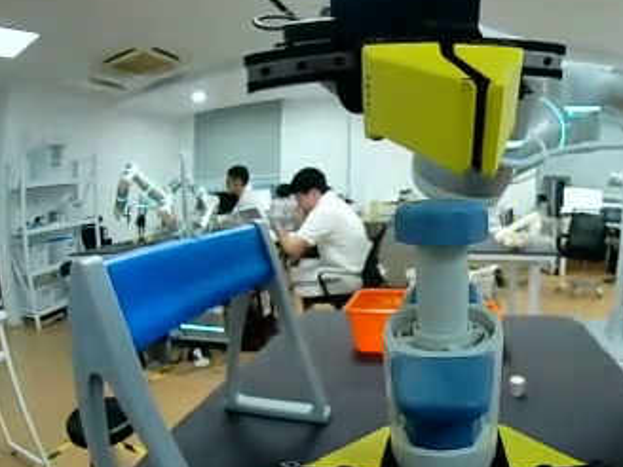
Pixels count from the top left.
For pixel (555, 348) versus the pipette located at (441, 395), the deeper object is pixel (555, 348).
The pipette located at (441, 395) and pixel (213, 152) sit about 683 centimetres from each other.
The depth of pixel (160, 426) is 25 centimetres.
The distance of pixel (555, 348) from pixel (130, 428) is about 136 centimetres.
